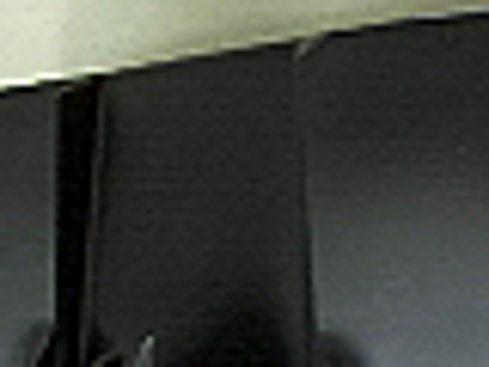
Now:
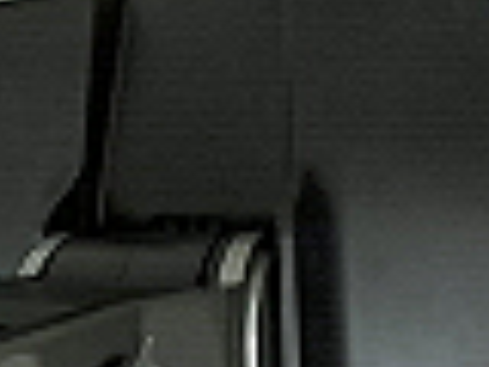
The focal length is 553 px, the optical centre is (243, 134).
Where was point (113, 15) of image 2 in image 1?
[83, 117]
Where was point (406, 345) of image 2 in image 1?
out of view
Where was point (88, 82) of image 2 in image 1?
[56, 212]
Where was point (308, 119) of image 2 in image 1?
[333, 285]
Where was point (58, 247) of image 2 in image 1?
out of view
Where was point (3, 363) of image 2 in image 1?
out of view
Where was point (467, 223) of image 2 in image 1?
out of view
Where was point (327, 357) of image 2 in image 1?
out of view
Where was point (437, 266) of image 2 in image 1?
out of view
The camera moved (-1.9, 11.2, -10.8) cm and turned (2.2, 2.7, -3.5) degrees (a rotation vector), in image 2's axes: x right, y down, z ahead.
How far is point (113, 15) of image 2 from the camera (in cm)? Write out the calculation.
Same point in image 1: (83, 117)
Lens distortion: small
Corrected for the turn = (83, 117) rotated by (-2.2, -2.7, 3.5) degrees = (55, 127)
Disparity in y = 127 - 15 = 112 px
Pixels from centre = 127 - 134 = -7 px
Depth = (focal length * move down - pixels from centre * move ahead) / disparity = (553 * 11.2 - (-7) * (-10.8)) / 112 = (6193.6 - 75.6) / 112 = 6118 / 112 = 54.6 cm
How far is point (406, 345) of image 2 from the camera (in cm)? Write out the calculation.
Same point in image 1: out of view, so can't triangulate
Depth by eye ≈ 38.1 cm
